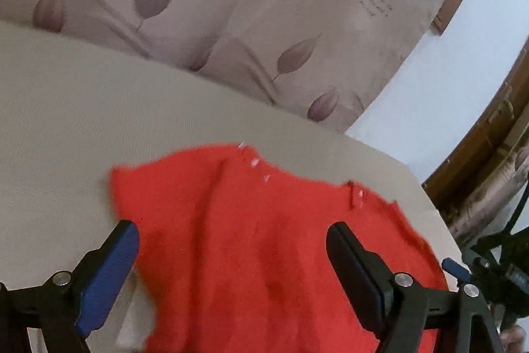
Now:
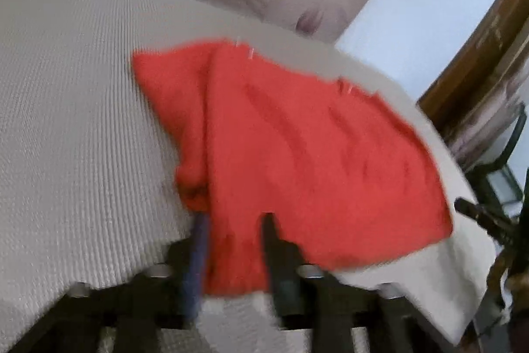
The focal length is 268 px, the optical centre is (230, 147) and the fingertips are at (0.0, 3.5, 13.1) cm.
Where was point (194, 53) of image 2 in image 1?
[188, 163]
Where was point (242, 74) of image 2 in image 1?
[241, 192]
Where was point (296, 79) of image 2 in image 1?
[303, 191]
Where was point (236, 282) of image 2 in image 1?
out of view
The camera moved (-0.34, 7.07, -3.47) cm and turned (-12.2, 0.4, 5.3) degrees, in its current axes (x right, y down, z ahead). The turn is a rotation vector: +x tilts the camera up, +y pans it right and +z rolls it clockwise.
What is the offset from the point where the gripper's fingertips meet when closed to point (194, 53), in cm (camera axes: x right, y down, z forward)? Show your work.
In image 1: (188, 163)
Lens distortion: too large to triangulate
Depth by eye ≈ 26.0 cm
Right of the camera ≈ -3.7 cm
Down from the camera ≈ -9.7 cm
Offset = (right, down, depth) − fingertips = (-3.7, -9.7, 26.0) − (0.0, 3.5, 13.1) = (-3.7, -13.2, 12.9) cm
Is that point where the fingertips would close? no
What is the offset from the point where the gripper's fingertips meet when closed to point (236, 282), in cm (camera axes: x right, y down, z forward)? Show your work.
In image 1: out of view, so can't triangulate
Depth by eye ≈ 13.0 cm
Right of the camera ≈ 0.3 cm
Down from the camera ≈ 7.2 cm
Offset = (right, down, depth) − fingertips = (0.3, 7.2, 13.0) − (0.0, 3.5, 13.1) = (0.3, 3.7, -0.1) cm
Is that point where the fingertips would close? no
